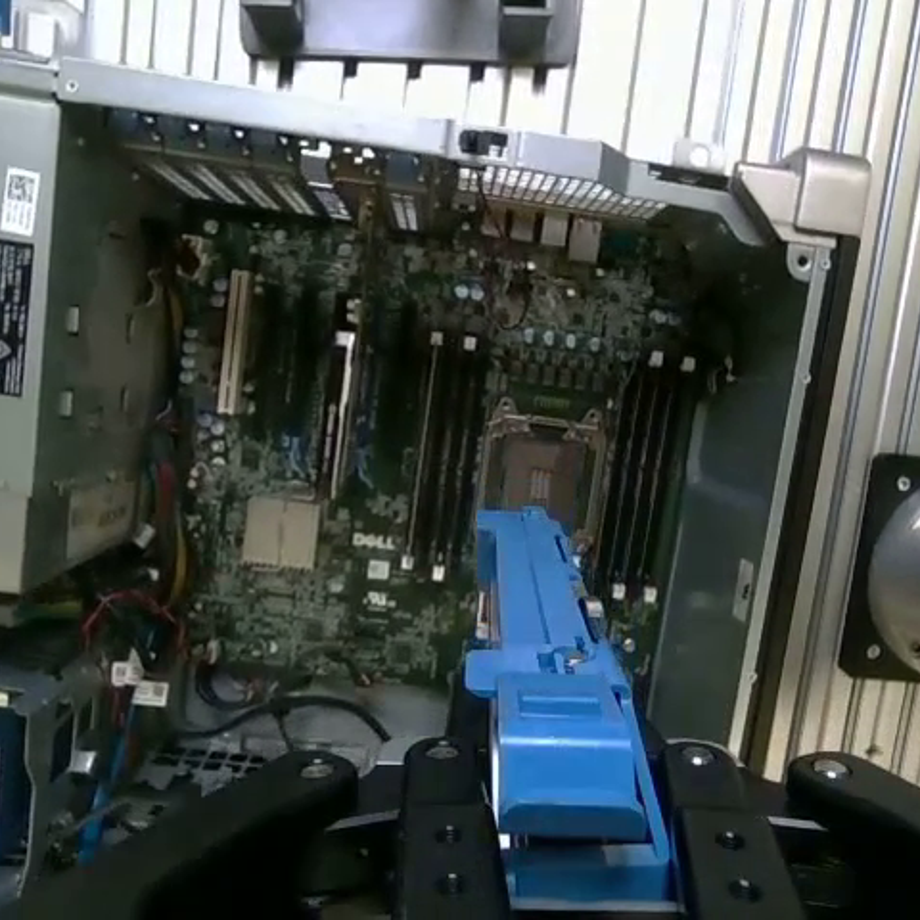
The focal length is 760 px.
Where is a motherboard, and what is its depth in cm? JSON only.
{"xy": [382, 384], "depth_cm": 47.7}
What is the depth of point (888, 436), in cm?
53.0
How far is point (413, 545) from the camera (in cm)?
48.3
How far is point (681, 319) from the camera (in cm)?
48.3
